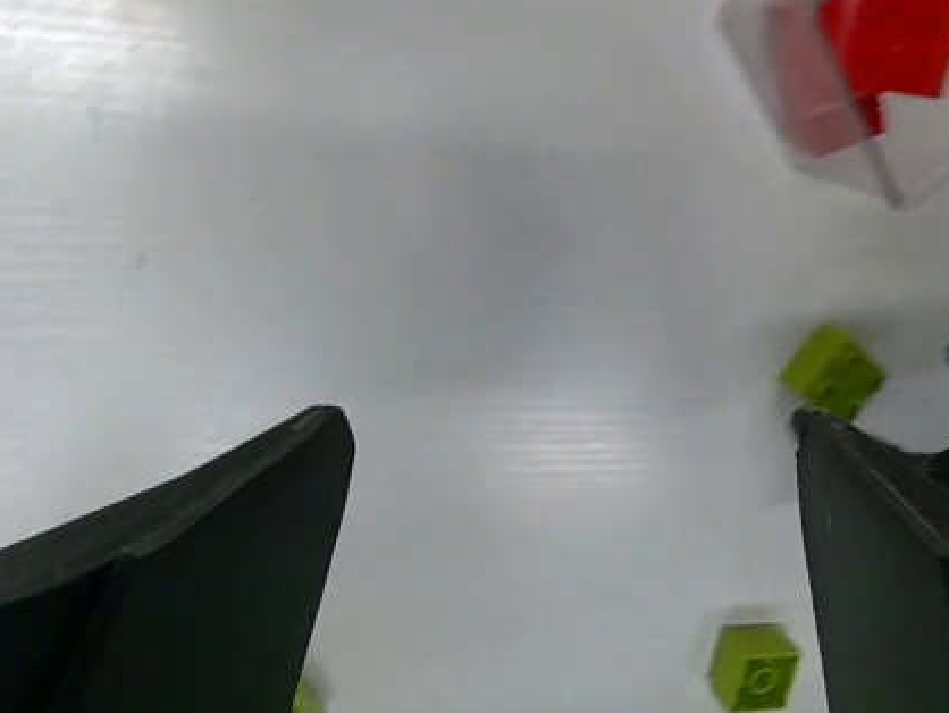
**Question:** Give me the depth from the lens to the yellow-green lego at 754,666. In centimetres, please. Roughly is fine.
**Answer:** 40

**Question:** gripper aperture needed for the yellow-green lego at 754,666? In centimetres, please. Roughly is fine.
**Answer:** 4

